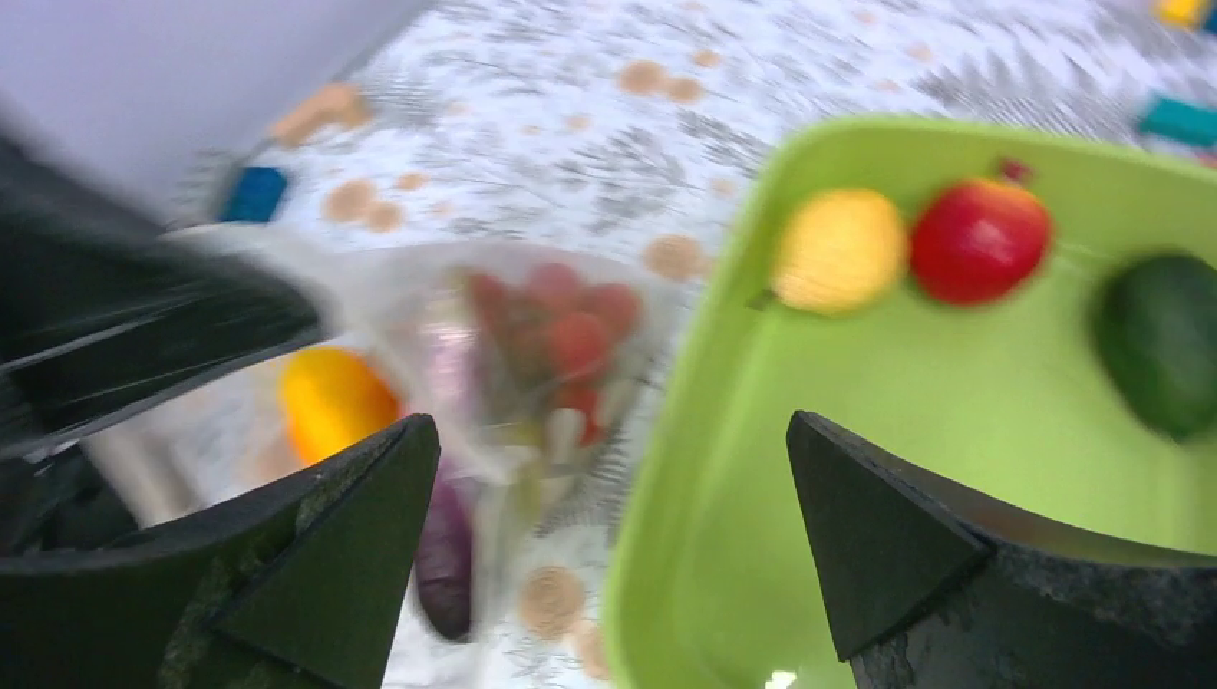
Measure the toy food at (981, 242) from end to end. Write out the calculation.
Actual size ≈ 6.7 cm
Opposite edges: (953, 185), (1006, 294)
Size in the image = √((1006 - 953)² + (294 - 185)²) = 121 px
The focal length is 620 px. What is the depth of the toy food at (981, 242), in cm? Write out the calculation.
Depth = focal length × actual size / size in the image = 620 × 6.7 / 121 = 34.3 cm
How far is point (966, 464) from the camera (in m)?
0.34
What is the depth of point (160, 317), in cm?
16.9
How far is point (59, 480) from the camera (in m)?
0.34
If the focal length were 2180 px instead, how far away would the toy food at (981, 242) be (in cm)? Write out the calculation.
Depth = focal length × actual size / size in the image = 2180 × 6.7 / 121 = 120.7 cm
